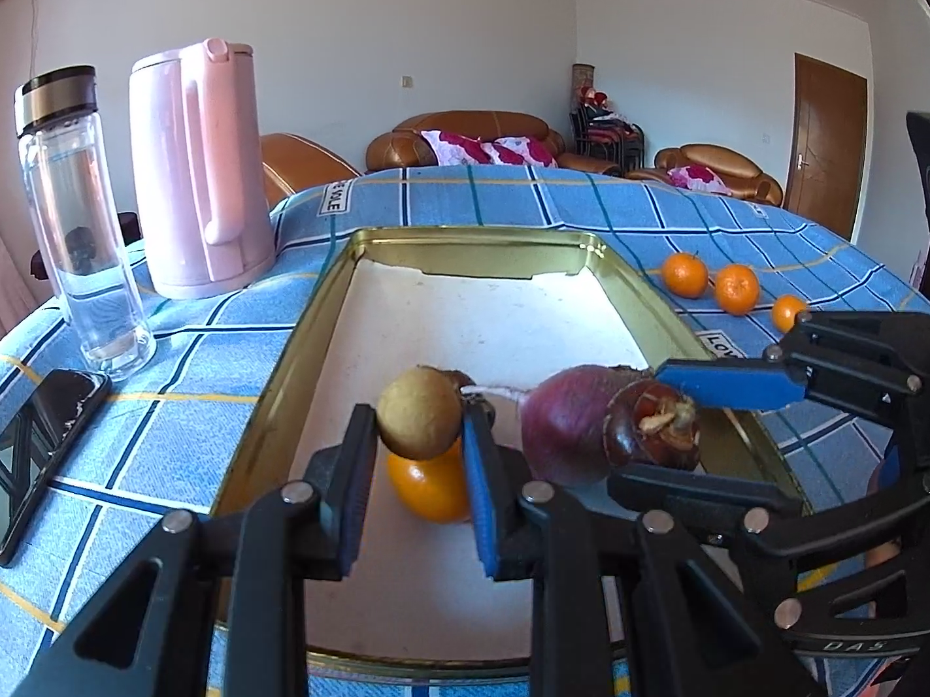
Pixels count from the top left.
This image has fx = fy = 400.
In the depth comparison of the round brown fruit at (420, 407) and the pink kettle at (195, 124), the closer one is the round brown fruit.
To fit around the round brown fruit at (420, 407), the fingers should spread 2.4 cm.
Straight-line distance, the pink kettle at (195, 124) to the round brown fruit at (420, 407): 27.3 cm.
